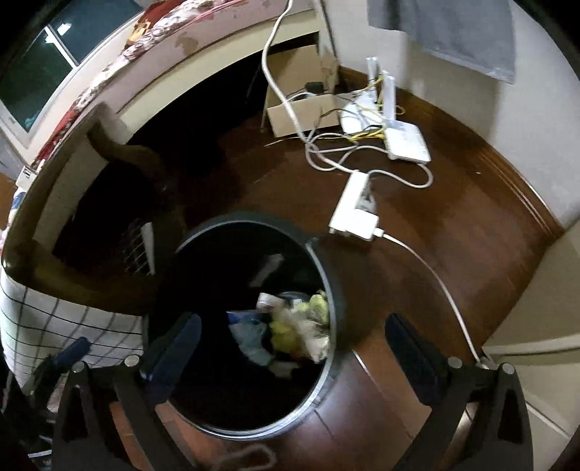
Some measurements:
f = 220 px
Measured from the camera, the cardboard box @ (x=301, y=109) is 0.54m away.
In this photo, of point (x=422, y=363) and the power strip @ (x=353, y=210), the more distant one is the power strip @ (x=353, y=210).
Going straight from the power strip @ (x=353, y=210) to point (x=412, y=196) covers 0.17m.
Comparing point (x=154, y=215) with point (x=412, y=196), the nearer to the camera is point (x=412, y=196).
Of point (x=265, y=64) and point (x=268, y=192), the lower depth value goes to point (x=265, y=64).
